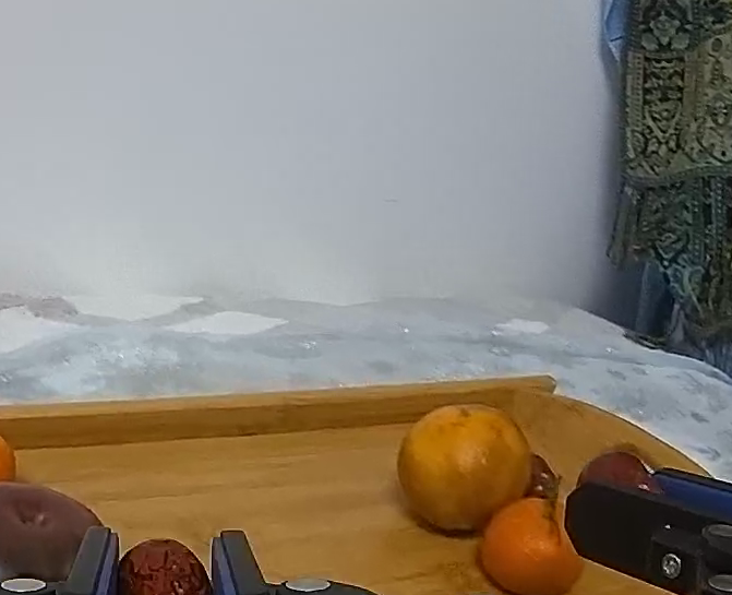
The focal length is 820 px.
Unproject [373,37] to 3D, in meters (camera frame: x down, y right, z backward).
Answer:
(-0.216, 0.013, -0.661)

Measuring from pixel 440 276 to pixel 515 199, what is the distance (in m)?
0.106

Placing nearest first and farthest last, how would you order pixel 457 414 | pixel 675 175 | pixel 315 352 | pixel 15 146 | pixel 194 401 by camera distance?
pixel 457 414
pixel 194 401
pixel 315 352
pixel 15 146
pixel 675 175

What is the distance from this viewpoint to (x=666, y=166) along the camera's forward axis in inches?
28.22

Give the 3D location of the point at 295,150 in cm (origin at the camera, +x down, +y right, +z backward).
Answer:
(-12.1, -5.6, -66.3)

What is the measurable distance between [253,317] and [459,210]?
24.4 centimetres

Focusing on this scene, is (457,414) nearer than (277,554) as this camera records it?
No

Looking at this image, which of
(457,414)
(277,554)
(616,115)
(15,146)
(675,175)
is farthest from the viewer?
(616,115)

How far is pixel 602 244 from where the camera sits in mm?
839

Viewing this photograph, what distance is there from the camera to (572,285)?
83.7 cm

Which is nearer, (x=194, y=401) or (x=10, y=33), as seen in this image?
(x=194, y=401)

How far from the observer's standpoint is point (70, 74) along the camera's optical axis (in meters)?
0.565

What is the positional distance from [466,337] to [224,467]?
0.273 m

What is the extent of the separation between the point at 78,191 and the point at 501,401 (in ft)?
1.197

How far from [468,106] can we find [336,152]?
0.443 feet

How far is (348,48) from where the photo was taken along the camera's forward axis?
2.149 ft

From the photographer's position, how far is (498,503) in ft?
0.987

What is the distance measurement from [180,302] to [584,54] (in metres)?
0.455

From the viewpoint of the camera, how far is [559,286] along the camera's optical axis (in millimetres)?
830

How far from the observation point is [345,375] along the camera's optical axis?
481mm

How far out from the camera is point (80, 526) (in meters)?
0.222

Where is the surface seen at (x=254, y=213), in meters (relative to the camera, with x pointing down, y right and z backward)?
(-0.069, -0.090, -0.665)

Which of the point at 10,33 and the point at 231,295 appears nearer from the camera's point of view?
the point at 10,33
